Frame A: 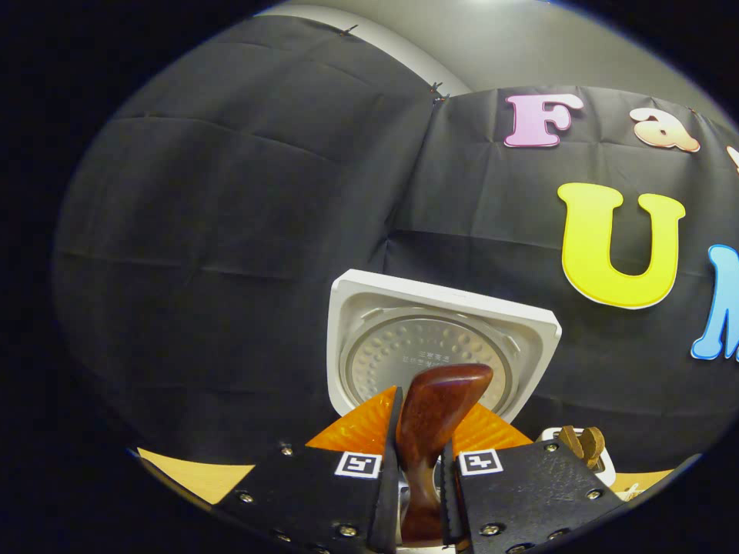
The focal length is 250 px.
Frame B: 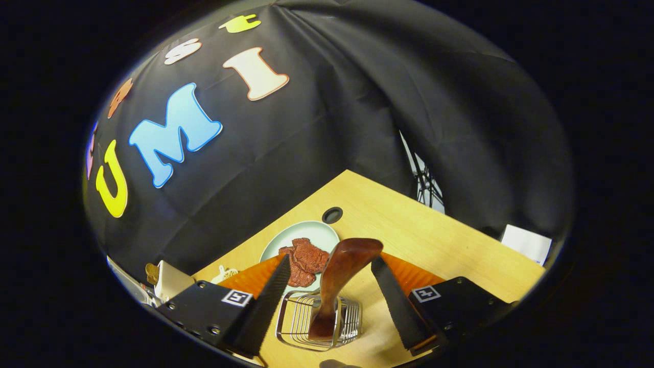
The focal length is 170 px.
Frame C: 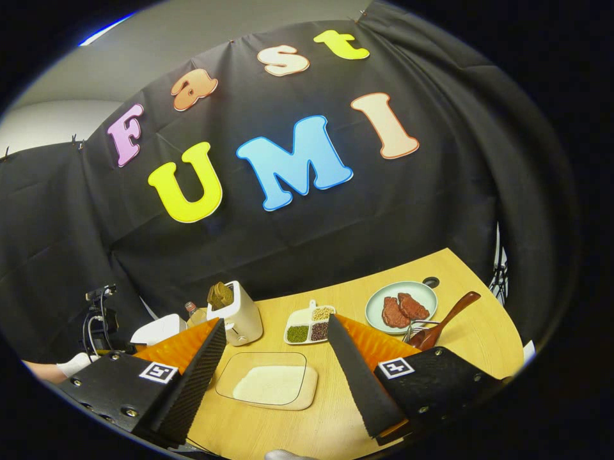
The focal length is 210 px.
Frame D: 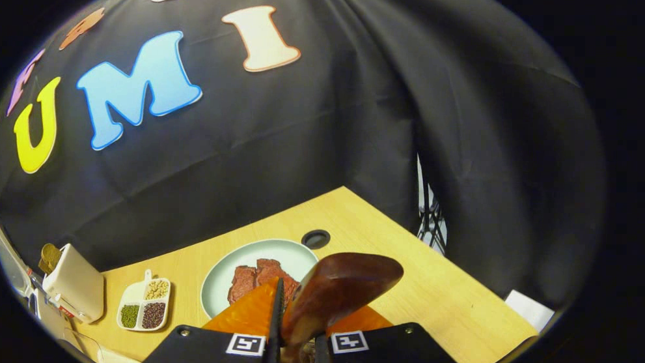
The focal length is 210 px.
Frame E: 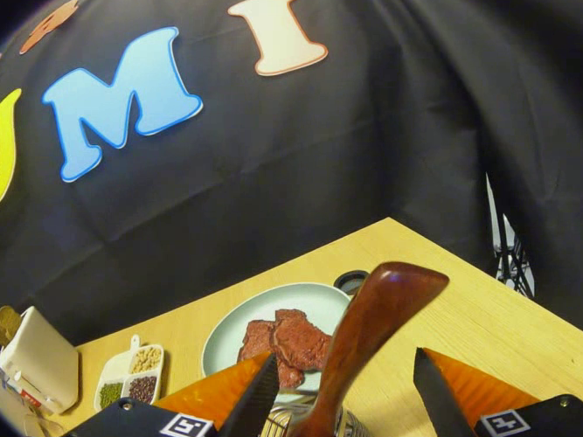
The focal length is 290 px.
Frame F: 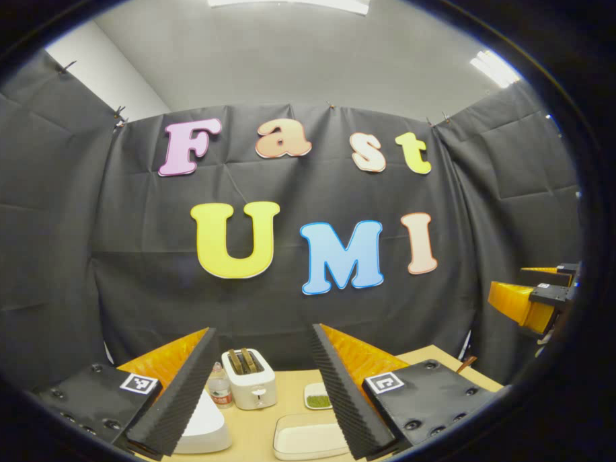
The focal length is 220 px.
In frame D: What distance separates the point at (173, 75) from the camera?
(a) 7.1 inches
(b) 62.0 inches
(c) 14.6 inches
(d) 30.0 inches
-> c
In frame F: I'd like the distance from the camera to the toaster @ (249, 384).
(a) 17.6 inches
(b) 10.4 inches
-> a
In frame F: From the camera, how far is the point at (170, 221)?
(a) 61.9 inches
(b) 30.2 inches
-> b
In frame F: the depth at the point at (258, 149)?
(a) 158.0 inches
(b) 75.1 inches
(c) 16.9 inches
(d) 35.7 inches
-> d
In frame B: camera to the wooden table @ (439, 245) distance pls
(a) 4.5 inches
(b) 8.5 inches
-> b
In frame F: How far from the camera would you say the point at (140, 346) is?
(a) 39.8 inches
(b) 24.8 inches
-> b
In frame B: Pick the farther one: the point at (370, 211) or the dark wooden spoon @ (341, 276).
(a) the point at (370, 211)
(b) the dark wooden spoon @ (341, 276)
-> a
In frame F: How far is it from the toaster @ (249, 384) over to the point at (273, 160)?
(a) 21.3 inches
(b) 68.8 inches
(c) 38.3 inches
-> c
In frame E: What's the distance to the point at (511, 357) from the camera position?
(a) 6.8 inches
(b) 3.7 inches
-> a
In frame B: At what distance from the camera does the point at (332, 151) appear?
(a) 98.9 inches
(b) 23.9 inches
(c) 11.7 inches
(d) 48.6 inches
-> b
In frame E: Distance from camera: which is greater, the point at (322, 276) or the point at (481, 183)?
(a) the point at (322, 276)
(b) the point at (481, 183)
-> b
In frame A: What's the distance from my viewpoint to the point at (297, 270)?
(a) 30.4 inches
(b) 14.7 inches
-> a
